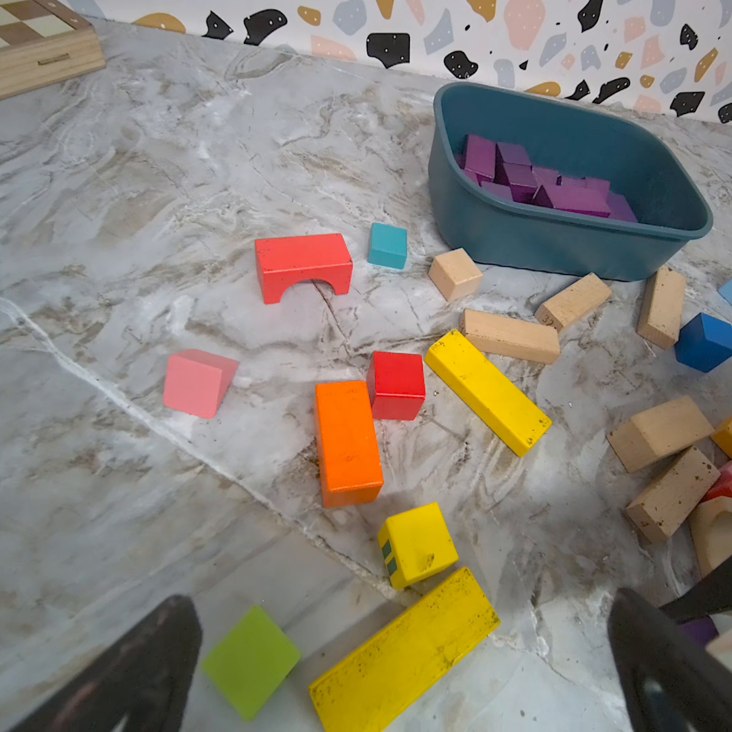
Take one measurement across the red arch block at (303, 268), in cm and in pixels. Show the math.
Actual size ≈ 5.9 cm
Edges: (257, 272), (352, 264)
Size in pixels = √((352 - 257)² + (272 - 264)²) = 95 px
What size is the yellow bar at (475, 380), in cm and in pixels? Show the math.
Actual size ≈ 8.6 cm
Edges: (436, 342), (537, 440)
Size in pixels = √((537 - 436)² + (440 - 342)²) = 141 px
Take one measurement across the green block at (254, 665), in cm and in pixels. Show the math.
Actual size ≈ 2.9 cm
Edges: (224, 637), (278, 687)
Size in pixels = √((278 - 224)² + (687 - 637)²) = 74 px
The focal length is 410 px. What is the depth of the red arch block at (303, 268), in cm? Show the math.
Distance from the camera = focal length · actual size / size in pixels = 410 · 5.9 / 95 = 25.5 cm
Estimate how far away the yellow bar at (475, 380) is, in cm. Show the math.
Distance from the camera = focal length · actual size / size in pixels = 410 · 8.6 / 141 = 25.0 cm
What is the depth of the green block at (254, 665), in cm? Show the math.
Distance from the camera = focal length · actual size / size in pixels = 410 · 2.9 / 74 = 16.1 cm
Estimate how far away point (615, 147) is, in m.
0.418
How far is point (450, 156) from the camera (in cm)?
29.4
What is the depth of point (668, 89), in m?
0.639
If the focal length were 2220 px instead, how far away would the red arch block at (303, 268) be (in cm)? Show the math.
Distance from the camera = focal length · actual size / size in pixels = 2220 · 5.9 / 95 = 137.9 cm
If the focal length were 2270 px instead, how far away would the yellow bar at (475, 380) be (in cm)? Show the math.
Distance from the camera = focal length · actual size / size in pixels = 2270 · 8.6 / 141 = 138.5 cm
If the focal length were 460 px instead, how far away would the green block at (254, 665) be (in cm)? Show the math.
Distance from the camera = focal length · actual size / size in pixels = 460 · 2.9 / 74 = 18.0 cm
